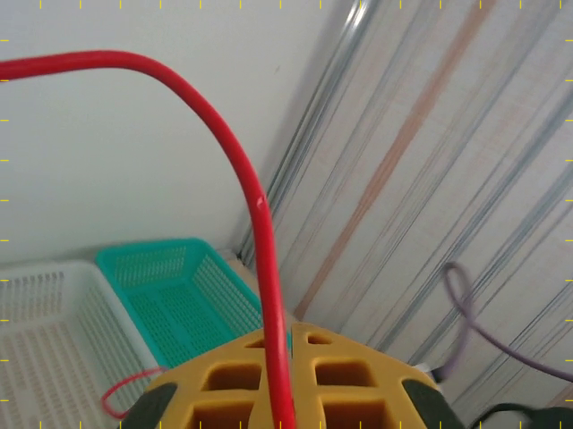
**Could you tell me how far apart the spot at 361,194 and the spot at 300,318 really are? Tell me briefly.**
About 394 mm apart.

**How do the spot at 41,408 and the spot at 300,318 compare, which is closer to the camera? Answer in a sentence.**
It's the spot at 41,408.

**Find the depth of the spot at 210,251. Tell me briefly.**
Somewhere near 822 mm.

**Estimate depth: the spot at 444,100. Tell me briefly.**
Maybe 723 mm.

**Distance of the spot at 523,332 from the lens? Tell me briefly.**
Approximately 657 mm.

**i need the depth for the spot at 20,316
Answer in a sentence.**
The camera is 572 mm from the spot at 20,316.

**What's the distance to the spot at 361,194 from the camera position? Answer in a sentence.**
It's about 851 mm away.

